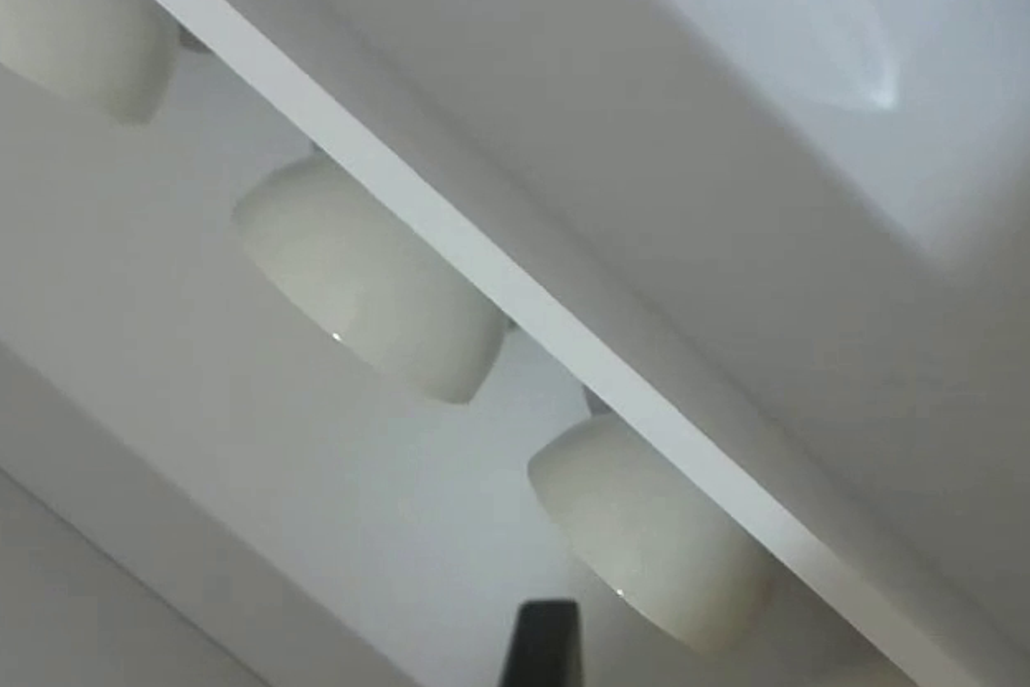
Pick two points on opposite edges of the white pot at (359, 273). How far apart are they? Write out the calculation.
Actual span ≈ 12.9 cm
Edges: (259, 184), (481, 380)
Span in pixels = sqrt((481 - 259)^2 + (380 - 184)^2) = 296 px
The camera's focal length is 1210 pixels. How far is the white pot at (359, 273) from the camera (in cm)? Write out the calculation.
Distance from the camera = focal length * actual span / span in pixels = 1210 * 12.9 / 296 = 52.7 cm
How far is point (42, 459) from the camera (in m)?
0.692
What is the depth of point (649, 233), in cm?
66.3
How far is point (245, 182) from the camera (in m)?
0.644
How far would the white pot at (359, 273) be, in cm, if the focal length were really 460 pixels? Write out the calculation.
Distance from the camera = focal length * actual span / span in pixels = 460 * 12.9 / 296 = 20.0 cm
